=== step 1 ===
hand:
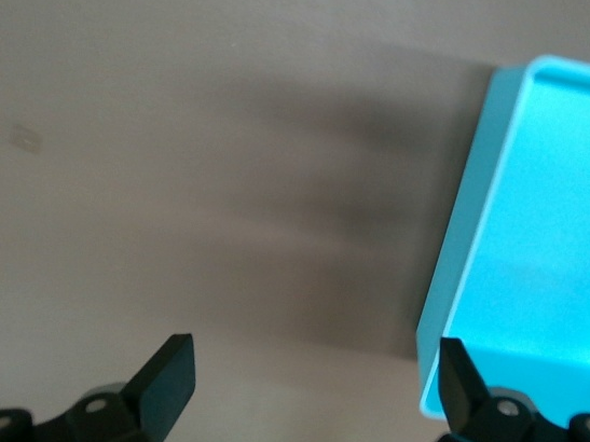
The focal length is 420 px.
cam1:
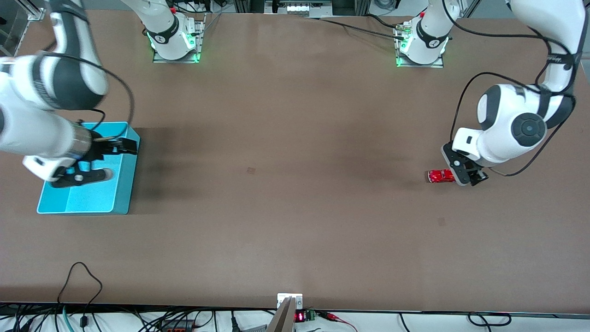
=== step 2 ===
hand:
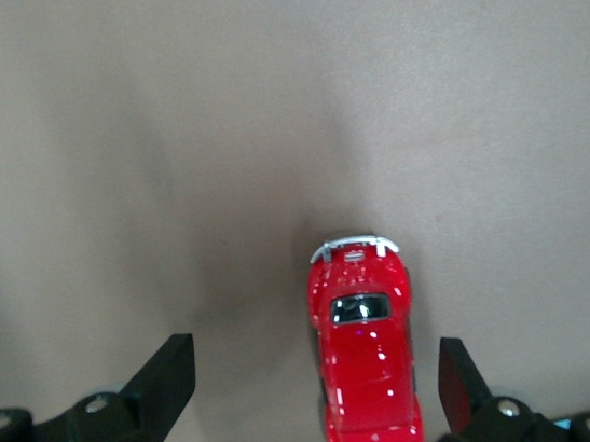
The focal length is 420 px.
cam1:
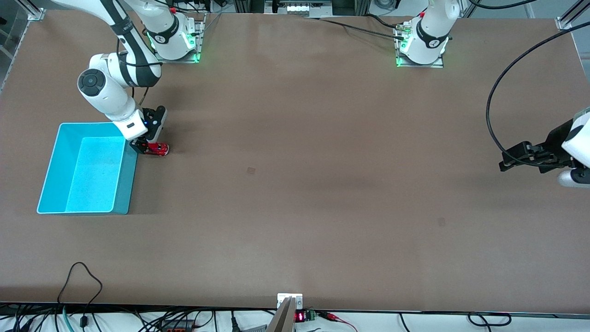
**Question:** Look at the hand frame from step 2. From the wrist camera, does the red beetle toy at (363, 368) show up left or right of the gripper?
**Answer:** right

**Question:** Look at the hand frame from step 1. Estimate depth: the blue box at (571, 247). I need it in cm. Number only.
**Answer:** 43

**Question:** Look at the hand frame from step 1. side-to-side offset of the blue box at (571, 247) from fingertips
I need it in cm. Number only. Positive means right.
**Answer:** +24

